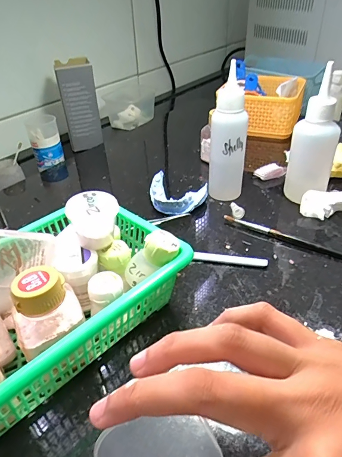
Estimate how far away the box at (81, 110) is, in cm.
57.1
